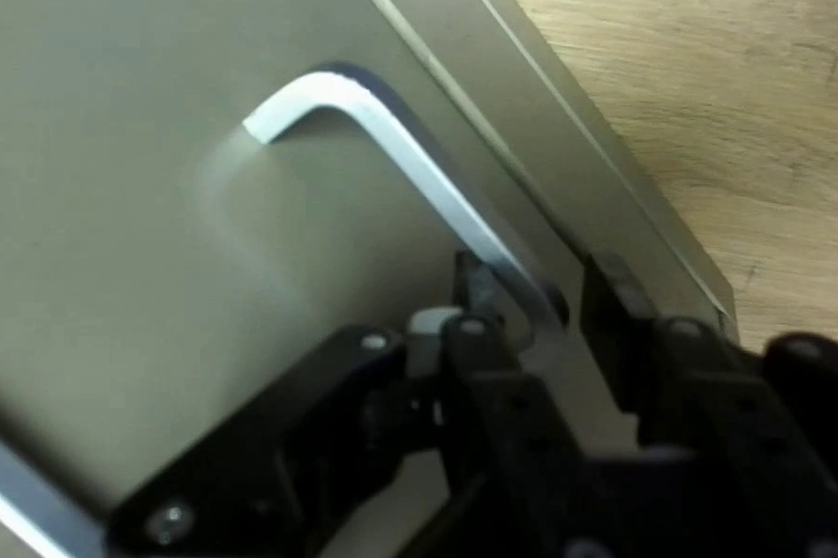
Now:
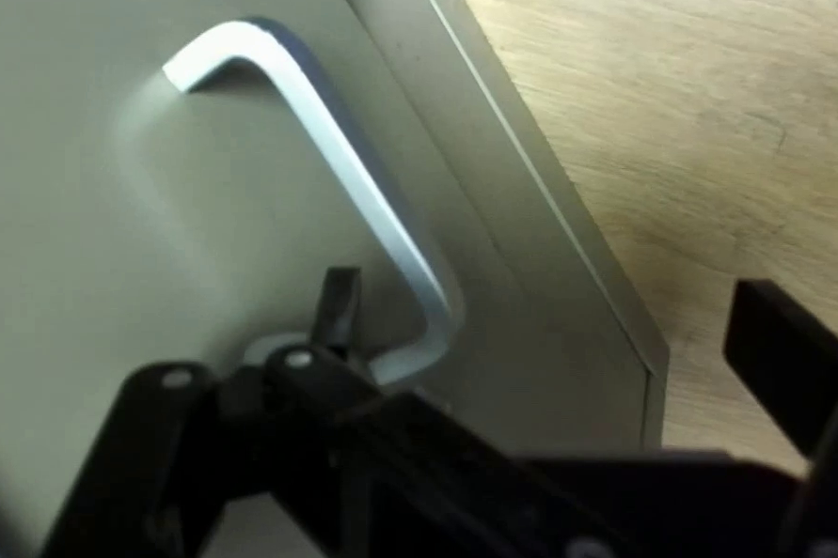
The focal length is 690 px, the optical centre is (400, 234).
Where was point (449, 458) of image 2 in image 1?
on the gripper
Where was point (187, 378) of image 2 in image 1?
on the gripper
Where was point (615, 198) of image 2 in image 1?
[666, 146]
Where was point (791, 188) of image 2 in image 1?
out of view
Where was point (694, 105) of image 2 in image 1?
[740, 43]
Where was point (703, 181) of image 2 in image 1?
[754, 118]
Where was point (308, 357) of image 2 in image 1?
on the gripper
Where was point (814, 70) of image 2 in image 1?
out of view
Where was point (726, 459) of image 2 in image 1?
on the gripper
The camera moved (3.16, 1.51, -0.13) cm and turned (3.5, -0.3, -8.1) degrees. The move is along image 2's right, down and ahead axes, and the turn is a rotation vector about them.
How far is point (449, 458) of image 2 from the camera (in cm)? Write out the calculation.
Match in image 1: it moves with the camera, so can't triangulate
Depth: about 8.6 cm
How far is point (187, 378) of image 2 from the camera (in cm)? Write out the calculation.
Match in image 1: it moves with the camera, so can't triangulate
Depth: about 10.9 cm
